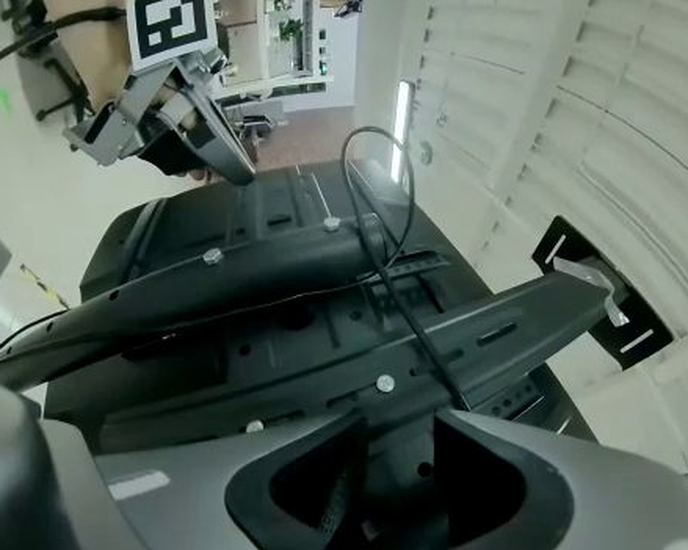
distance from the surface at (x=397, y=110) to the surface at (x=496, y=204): 120 centimetres
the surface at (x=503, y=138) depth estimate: 114 centimetres
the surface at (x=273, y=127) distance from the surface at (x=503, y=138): 583 centimetres
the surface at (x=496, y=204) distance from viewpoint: 143 centimetres
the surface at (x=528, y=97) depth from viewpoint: 88 centimetres
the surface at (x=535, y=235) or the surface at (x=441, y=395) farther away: the surface at (x=535, y=235)
